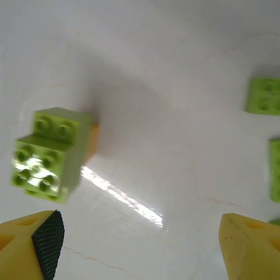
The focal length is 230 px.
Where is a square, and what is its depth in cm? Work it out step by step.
Location: (270, 96)
Endpoints: (268, 114), (271, 78)
Size in pixels = √((271 − 268)² + (114 − 78)²) = 36 px
True size ≈ 3.1 cm
Distance from the camera = focal length × true size ÷ size in pixels = 230 × 3.1 ÷ 36 = 19.8 cm
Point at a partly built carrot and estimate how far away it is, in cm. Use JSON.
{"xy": [48, 153], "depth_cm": 13.9}
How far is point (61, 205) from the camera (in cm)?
25.6
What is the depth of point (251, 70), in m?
0.209
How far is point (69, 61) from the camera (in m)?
0.219
